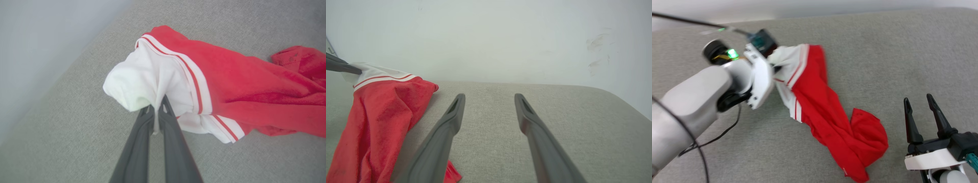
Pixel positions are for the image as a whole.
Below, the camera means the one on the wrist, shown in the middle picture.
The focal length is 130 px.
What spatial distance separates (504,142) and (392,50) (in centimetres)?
74.0

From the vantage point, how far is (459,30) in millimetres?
545

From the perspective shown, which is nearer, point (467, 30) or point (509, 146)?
point (509, 146)

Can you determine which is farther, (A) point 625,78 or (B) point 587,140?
(A) point 625,78

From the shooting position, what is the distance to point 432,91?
1.053 feet

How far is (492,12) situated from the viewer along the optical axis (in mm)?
494

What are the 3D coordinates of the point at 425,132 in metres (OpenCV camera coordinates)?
(-0.118, 0.081, 0.232)

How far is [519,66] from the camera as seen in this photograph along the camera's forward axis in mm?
581

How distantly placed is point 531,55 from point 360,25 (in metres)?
0.856

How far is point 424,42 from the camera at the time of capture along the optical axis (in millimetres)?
592

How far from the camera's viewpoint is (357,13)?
0.567 meters

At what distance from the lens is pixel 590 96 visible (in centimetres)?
34.7

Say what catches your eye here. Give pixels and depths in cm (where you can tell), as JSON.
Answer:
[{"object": "pale wall", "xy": [489, 38], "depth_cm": 54.2}, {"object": "garment", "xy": [379, 119]}]

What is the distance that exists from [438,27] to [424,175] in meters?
0.620

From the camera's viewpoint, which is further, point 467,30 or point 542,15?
point 467,30

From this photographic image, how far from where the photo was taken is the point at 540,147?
0.211ft

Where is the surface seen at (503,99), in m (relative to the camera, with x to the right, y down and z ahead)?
(0.040, 0.025, 0.327)

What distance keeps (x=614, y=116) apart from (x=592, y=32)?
1.234 ft
